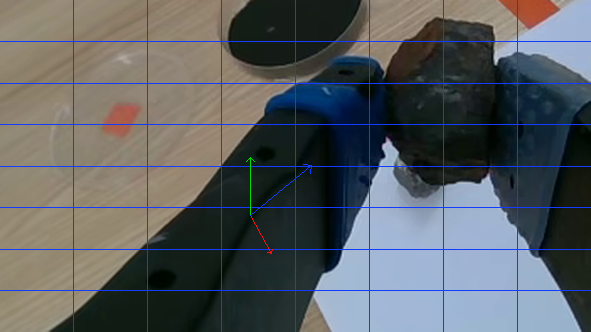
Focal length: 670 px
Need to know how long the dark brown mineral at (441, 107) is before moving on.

Approx. 3.7 cm.

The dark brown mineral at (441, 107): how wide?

Approx. 2.3 cm.

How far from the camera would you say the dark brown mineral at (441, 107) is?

Approx. 13.5 cm.

